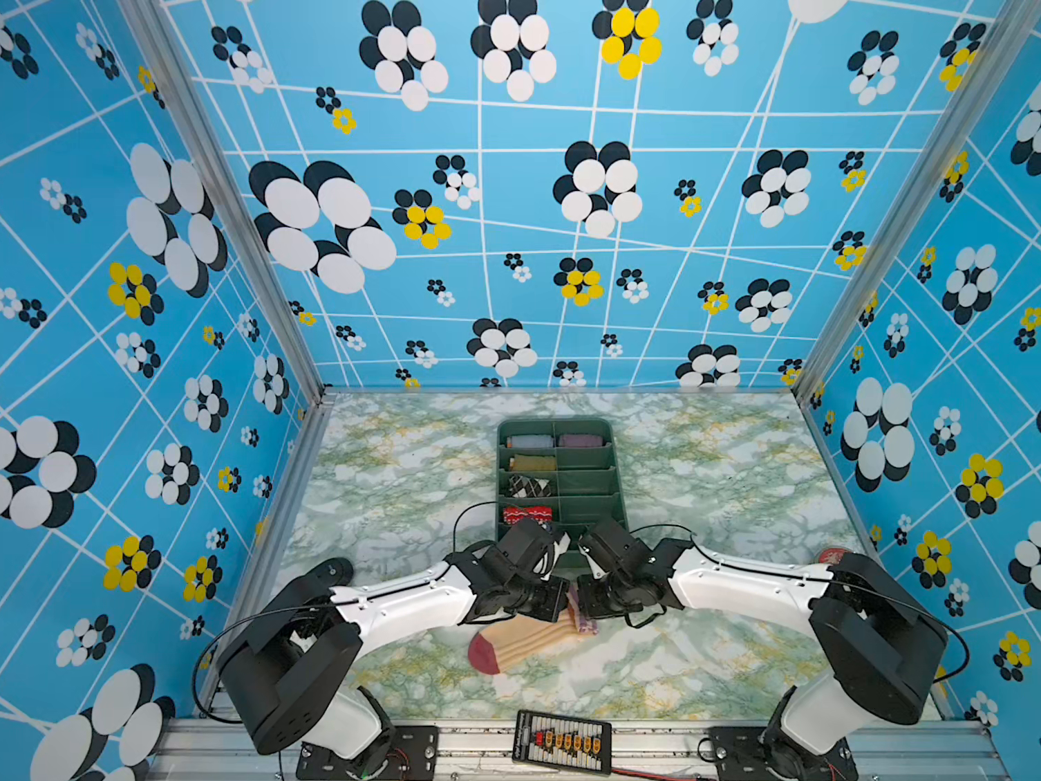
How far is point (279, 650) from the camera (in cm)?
46.8
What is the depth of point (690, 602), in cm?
61.2
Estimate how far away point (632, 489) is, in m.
1.05
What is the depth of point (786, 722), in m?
0.63
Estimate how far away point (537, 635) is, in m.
0.85
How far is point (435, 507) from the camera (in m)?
1.02
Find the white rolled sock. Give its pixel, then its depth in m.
(524, 440), 1.053 m
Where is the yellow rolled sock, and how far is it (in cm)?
(522, 463), 101.0 cm
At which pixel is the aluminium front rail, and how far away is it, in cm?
(654, 777), 72.7 cm
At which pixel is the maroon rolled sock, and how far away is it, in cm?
(567, 440), 105.4 cm
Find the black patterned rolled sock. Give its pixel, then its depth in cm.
(524, 487), 97.7 cm
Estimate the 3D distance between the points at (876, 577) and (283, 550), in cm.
93.7
